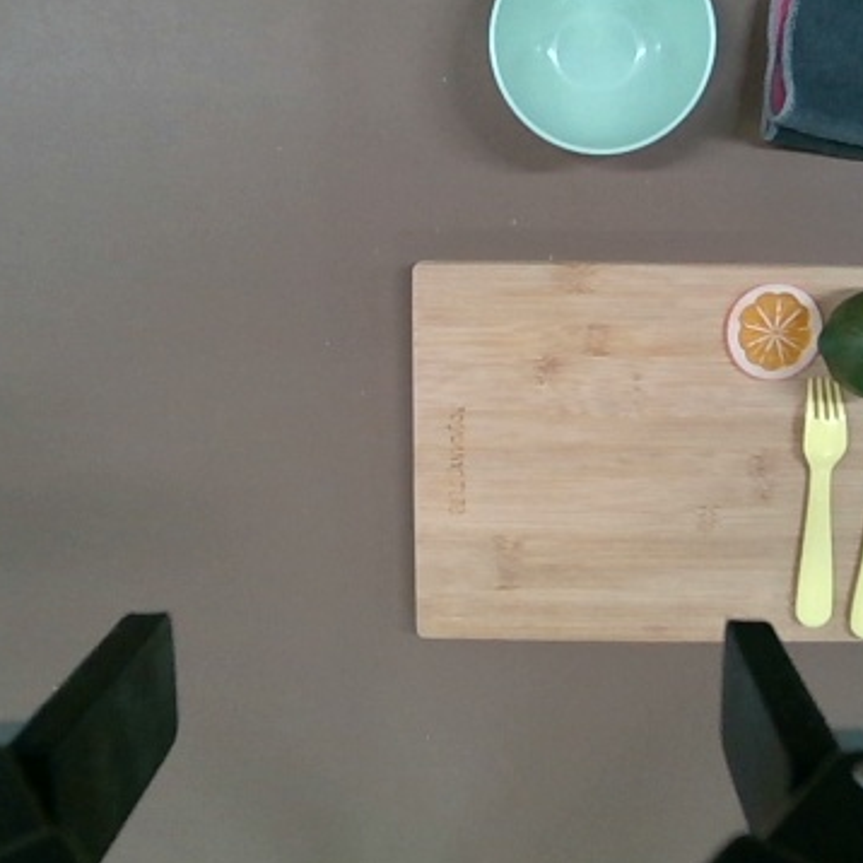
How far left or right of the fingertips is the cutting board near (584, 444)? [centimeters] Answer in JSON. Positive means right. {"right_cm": 5.4}
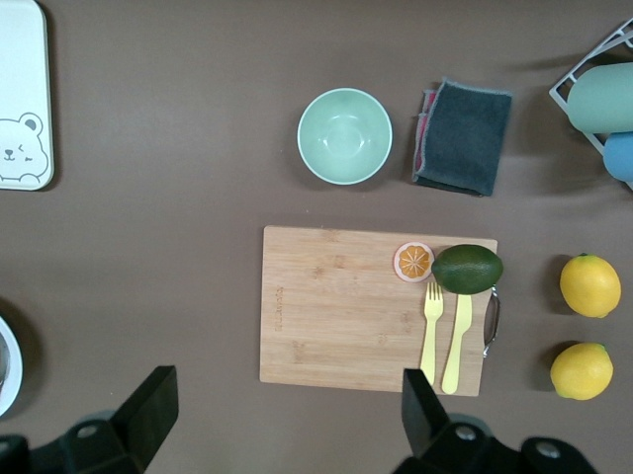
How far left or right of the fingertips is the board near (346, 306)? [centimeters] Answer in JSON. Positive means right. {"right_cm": 5.5}
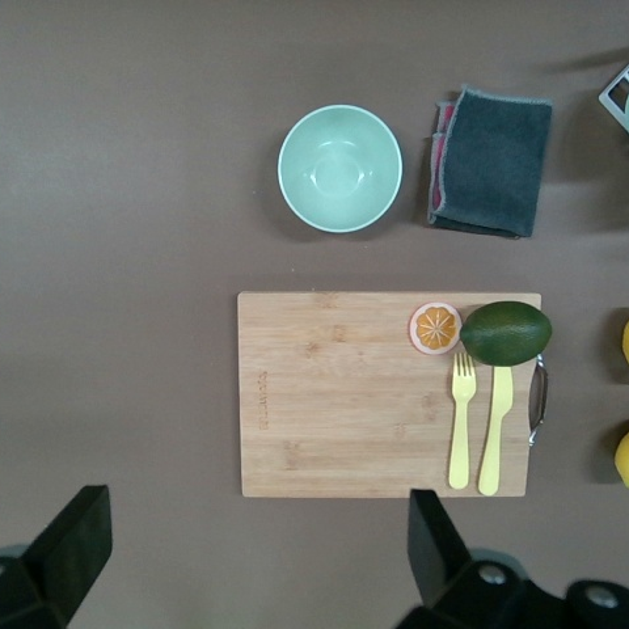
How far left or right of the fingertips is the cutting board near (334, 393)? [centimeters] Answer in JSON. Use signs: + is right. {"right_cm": 5.5}
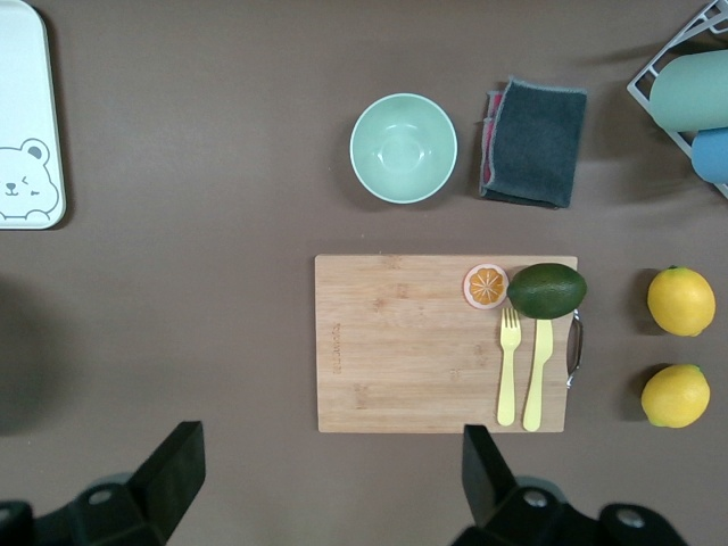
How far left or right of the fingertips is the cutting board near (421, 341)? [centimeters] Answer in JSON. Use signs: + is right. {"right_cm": 8.5}
